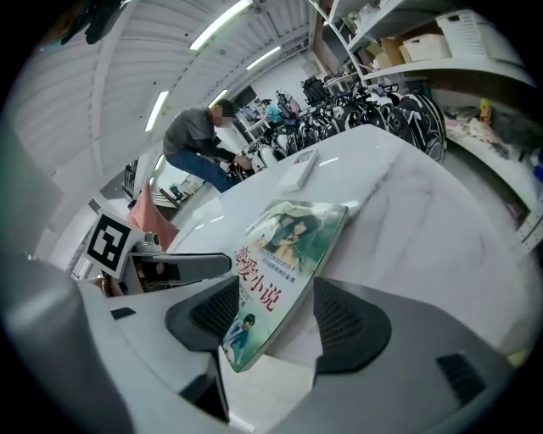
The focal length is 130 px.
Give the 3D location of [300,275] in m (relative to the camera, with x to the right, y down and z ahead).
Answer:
(0.027, 0.058, 0.118)

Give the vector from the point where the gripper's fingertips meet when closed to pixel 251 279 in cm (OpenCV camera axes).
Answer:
(-2.1, 2.7, 4.4)

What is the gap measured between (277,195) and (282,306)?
0.217m

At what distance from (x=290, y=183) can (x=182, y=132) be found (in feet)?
3.776

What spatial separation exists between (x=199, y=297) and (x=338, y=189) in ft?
0.691

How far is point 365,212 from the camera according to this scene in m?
0.136

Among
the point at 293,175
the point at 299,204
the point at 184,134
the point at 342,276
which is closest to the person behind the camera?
the point at 342,276

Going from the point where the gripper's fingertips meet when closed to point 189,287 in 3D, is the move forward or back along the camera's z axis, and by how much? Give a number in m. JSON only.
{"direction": "back", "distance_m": 0.044}

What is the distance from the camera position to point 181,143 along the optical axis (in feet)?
2.788

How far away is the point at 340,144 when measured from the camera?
28.4 cm

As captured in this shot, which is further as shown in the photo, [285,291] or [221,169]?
[221,169]

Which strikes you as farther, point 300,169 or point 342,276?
point 300,169

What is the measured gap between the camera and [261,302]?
11.9 centimetres

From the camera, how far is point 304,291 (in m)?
0.118

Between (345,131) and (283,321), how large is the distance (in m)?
0.472

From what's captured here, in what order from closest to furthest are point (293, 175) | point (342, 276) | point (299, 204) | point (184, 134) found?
point (342, 276) → point (299, 204) → point (293, 175) → point (184, 134)

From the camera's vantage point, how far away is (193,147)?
36.32 inches

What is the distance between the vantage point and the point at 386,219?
11.4 cm

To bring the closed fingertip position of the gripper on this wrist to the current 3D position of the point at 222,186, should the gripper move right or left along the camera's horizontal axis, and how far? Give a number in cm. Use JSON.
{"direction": "left", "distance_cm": 45.1}

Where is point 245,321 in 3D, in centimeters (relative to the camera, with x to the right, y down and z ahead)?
(-3.0, 11.2, 11.1)

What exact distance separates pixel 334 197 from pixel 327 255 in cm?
9.8

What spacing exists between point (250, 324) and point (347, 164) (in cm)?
28.8

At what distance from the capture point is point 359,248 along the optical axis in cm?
11.5

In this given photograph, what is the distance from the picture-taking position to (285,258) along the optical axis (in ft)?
0.462

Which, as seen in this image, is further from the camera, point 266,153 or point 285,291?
point 266,153

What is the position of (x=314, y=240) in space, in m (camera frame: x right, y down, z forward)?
(0.045, 0.027, 0.136)

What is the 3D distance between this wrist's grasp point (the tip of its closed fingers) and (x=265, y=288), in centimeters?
3.4
